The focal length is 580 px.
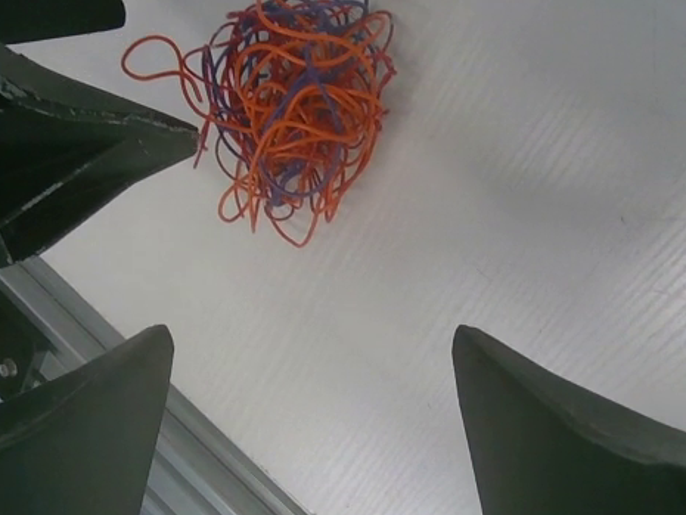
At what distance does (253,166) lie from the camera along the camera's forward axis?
24.1 cm

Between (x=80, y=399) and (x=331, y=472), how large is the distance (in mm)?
241

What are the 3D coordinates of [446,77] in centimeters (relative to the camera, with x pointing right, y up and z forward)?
(4.5, 7.8, 25.6)

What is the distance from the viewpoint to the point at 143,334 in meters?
0.136

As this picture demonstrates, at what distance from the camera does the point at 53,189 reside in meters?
0.174

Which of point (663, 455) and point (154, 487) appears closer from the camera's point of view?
point (663, 455)

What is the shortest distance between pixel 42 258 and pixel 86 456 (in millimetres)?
335

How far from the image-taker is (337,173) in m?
0.257

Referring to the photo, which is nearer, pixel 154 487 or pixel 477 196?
pixel 477 196

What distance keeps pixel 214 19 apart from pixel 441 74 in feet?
0.411

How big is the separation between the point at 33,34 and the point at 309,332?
18.4 cm

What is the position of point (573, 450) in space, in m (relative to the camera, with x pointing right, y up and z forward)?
(0.033, -0.028, 0.084)

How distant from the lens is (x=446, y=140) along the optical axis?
0.853 ft

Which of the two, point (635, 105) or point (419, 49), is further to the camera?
point (419, 49)

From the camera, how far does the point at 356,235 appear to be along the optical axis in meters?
0.284

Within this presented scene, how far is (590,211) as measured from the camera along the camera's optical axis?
0.240 m

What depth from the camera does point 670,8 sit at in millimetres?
220

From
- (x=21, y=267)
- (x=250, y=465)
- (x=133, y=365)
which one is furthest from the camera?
(x=21, y=267)

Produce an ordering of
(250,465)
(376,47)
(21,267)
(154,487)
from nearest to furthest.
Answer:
1. (376,47)
2. (250,465)
3. (154,487)
4. (21,267)

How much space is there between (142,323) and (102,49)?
165 mm

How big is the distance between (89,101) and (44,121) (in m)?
0.014

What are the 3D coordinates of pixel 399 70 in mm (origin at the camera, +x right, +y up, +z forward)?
(25, 84, 264)

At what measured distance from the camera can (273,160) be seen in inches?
9.55
